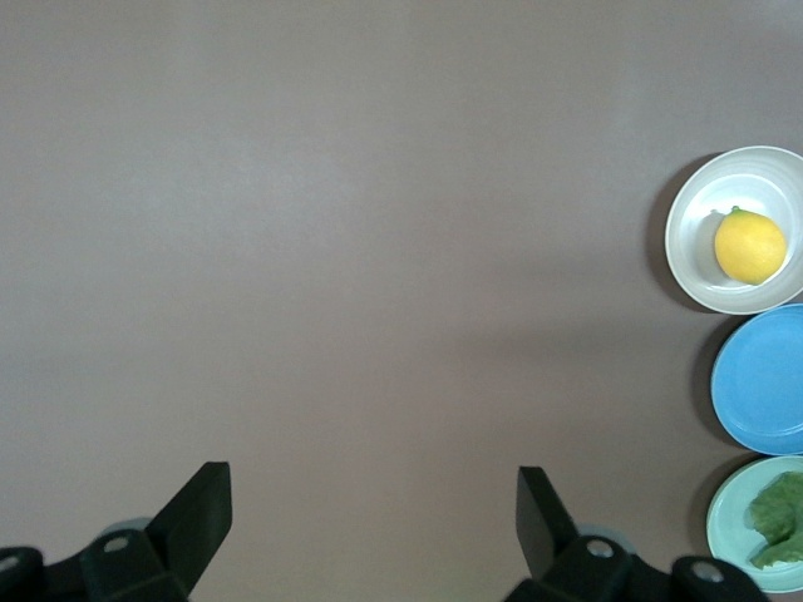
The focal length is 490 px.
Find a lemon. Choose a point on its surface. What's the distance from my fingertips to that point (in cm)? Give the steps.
Where the fingertips would meet: pixel (374, 490), depth ≈ 16.4 cm
Lemon: pixel (749, 247), depth ≈ 53.3 cm
Forward = object depth - fingertip depth = 53.3 - 16.4 = 36.9 cm
Right of the fingertips ≈ 39.1 cm
Down from the fingertips ≈ -12.7 cm
Straight-line distance = sqrt(forward^2 + right^2 + down^2) = sqrt(36.9^2 + 39.1^2 + (-12.7)^2) = 55.2 cm
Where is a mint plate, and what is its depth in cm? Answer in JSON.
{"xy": [728, 527], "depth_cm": 64.8}
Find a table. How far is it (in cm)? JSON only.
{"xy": [375, 503], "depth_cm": 65.7}
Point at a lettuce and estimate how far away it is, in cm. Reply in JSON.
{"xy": [781, 514], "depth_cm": 64.1}
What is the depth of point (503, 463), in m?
0.65
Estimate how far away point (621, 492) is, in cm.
65.2
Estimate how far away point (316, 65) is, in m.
0.57
